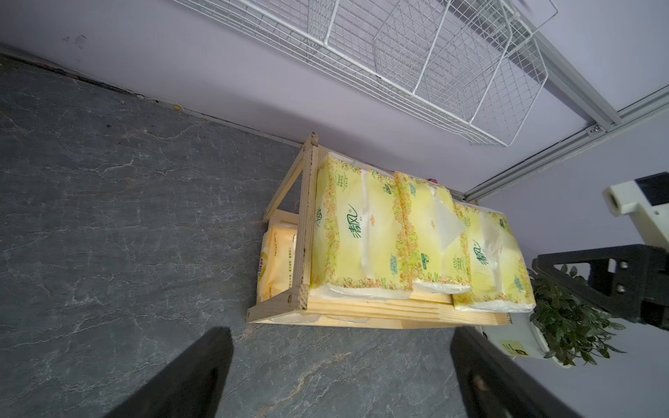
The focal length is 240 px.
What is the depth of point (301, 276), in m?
0.201
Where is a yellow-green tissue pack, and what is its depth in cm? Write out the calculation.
Position in the image: (359, 250)
Endpoints: (360, 296), (368, 166)
Span in pixels = √((368 − 360)² + (296 − 166)²) = 130 px
Real span ≈ 12.9 cm
Depth = focal length × real span / span in pixels = 240 × 12.9 / 130 = 23.8 cm
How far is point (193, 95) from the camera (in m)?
0.445
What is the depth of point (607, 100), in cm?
52.5
